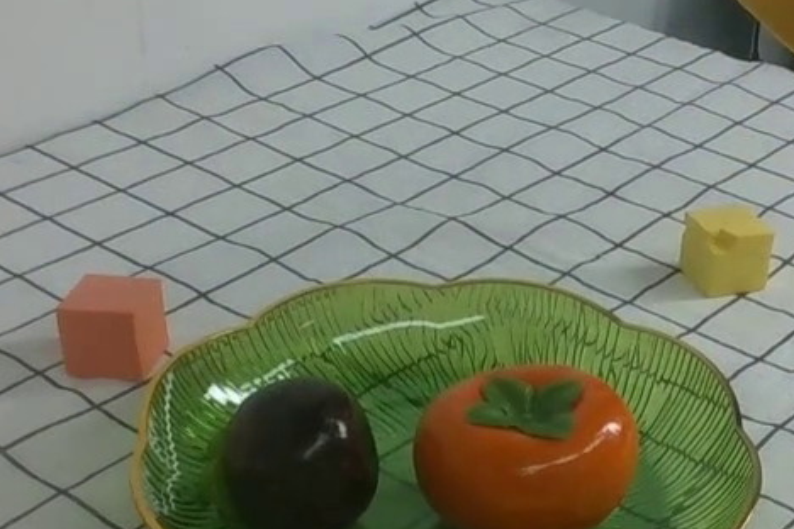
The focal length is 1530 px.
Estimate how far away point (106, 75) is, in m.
0.974
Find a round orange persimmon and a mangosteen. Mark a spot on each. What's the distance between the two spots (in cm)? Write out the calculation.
Round orange persimmon: at (525, 429), depth ≈ 58.3 cm
Mangosteen: at (299, 451), depth ≈ 58.5 cm
Offset in the image plane ≈ 8.7 cm
Depth offset = 58.5 - 58.3 = 0.2 cm
Straight-line distance = √(offset in the image plane² + depth offset²) = √(8.7² + 0.2²) = 8.7 cm
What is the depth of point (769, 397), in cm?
75.5
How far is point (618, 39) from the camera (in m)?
1.186
